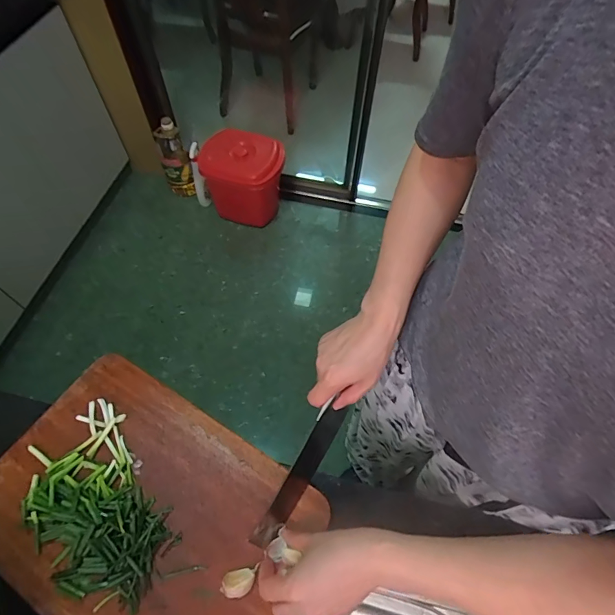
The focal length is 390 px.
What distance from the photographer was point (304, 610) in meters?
0.381

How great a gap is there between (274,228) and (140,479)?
143.0 cm

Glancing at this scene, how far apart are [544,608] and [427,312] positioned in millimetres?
261

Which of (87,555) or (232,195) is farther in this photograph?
(232,195)

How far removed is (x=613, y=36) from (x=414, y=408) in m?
0.456

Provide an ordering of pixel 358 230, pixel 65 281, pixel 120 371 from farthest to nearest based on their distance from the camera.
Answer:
pixel 358 230 → pixel 65 281 → pixel 120 371

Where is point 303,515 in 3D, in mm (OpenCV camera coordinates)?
(-5, 259, 486)

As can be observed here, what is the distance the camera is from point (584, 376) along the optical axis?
0.228 meters

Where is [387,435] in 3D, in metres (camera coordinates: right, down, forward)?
(0.140, 0.224, 0.682)

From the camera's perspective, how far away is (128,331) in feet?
4.851

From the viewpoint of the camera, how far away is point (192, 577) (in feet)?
1.494

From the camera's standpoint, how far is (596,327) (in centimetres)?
21.1

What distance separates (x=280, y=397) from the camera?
4.503 feet

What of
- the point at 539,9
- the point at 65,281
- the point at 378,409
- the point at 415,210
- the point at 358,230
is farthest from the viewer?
the point at 358,230

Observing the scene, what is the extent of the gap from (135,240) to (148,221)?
0.379 feet

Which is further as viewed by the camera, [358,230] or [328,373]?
[358,230]

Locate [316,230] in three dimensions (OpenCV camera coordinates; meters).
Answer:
(0.044, -0.365, 1.844)

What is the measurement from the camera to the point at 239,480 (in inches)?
19.77

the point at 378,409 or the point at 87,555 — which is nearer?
the point at 87,555

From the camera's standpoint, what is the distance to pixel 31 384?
4.322 feet

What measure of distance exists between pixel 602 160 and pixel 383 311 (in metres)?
0.275

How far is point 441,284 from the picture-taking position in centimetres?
41.6

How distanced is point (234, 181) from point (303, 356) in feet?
2.374
